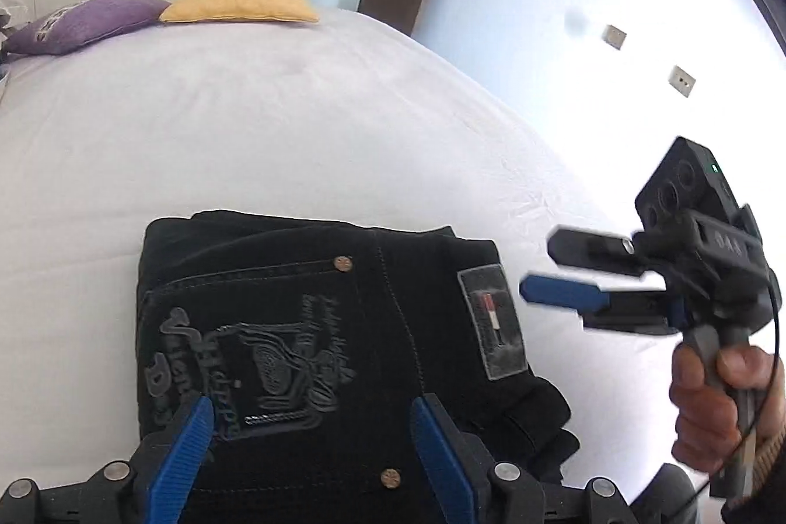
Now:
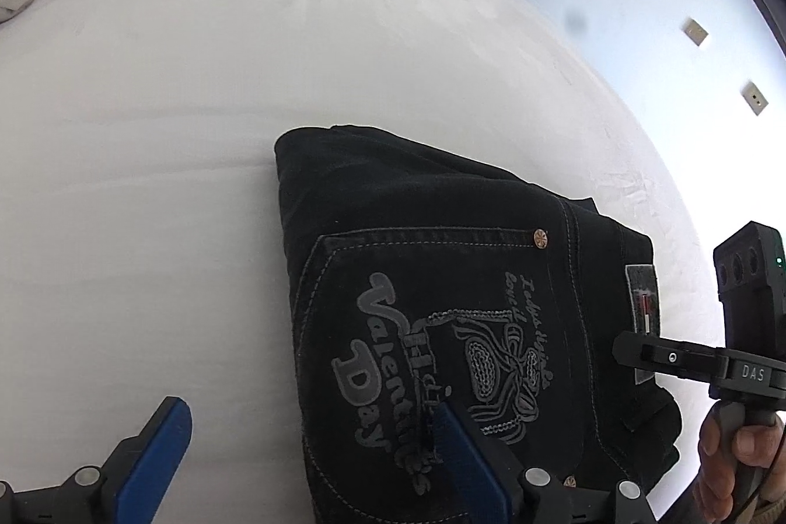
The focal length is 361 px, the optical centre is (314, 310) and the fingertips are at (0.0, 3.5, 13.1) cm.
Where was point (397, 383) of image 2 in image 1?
[184, 378]
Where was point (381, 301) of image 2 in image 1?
[178, 324]
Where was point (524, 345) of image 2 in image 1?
[317, 348]
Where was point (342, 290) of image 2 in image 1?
[154, 322]
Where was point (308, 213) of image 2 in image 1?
[146, 278]
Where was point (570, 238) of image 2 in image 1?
[383, 259]
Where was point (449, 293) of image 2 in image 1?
[242, 314]
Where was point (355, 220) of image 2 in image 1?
[171, 276]
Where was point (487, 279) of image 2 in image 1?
[283, 301]
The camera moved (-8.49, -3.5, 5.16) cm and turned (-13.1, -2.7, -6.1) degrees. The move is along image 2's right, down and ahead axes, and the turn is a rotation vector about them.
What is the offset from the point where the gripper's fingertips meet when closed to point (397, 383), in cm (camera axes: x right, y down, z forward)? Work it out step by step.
Match in image 1: (184, 378)
Lens distortion: small
Corrected for the turn = (184, 378) rotated by (13.1, 2.7, 6.1) degrees = (202, 282)
Shift in x = 202 − 397 = -195 px
Pixels from centre = 202 − 314 = -112 px
Depth = (focal length × move right − pixels from centre × move ahead) ÷ shift = (361 × (-8.49) − (-112) × 5.16) ÷ (-195) = (-3064.89 − (-577.92)) ÷ (-195) = -2486.97 ÷ (-195) = 12.8 cm
Right of the camera ≈ 3.0 cm
Down from the camera ≈ 2.7 cm
From the fingertips = (right, down, depth) − fingertips = (3.0, 2.7, 12.8) − (0.0, 3.5, 13.1) = (3.0, -0.8, -0.3) cm
Is that point where the fingertips would close? maybe
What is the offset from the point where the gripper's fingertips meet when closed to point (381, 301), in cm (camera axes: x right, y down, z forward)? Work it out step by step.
Match in image 1: (178, 324)
Lens distortion: small
Corrected for the turn = (178, 324) rotated by (13.1, 2.7, 6.1) degrees = (198, 227)
Shift in x = 198 − 381 = -183 px
Pixels from centre = 198 − 314 = -116 px
Depth = (focal length × move right − pixels from centre × move ahead) ÷ shift = (361 × (-8.49) − (-116) × 5.16) ÷ (-183) = (-3064.89 − (-598.56)) ÷ (-183) = -2466.33 ÷ (-183) = 13.5 cm
Right of the camera = (x − centre x) × depth ÷ focal length = (381 − 314) × 13.5 ÷ 361 = 2.5 cm
Down from the camera = (y − centre y) × depth ÷ focal length = (301 − 310) × 13.5 ÷ 361 = -0.3 cm
From the fingertips = (right, down, depth) − fingertips = (2.5, -0.3, 13.5) − (0.0, 3.5, 13.1) = (2.5, -3.8, 0.4) cm
Is that point where the fingertips would close? no
